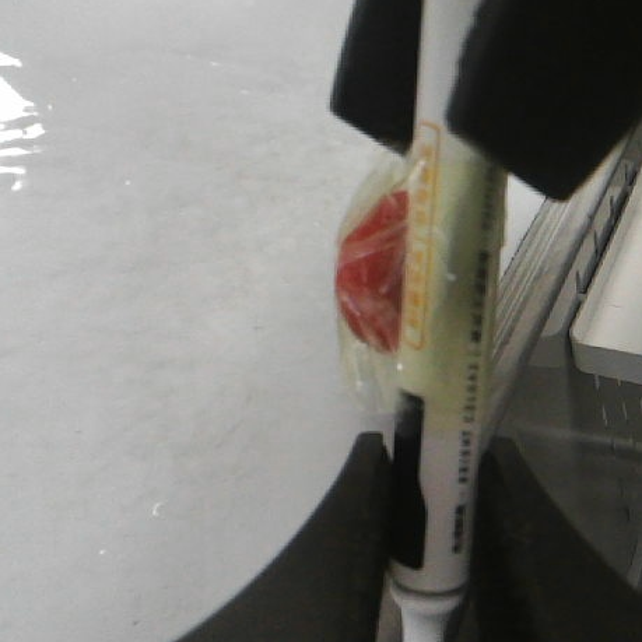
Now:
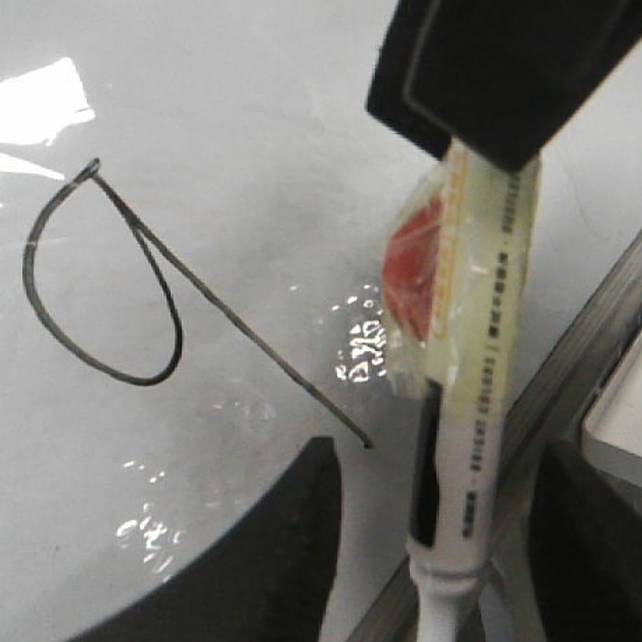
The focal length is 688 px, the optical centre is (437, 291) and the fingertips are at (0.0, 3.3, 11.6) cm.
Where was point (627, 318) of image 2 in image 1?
[581, 221]
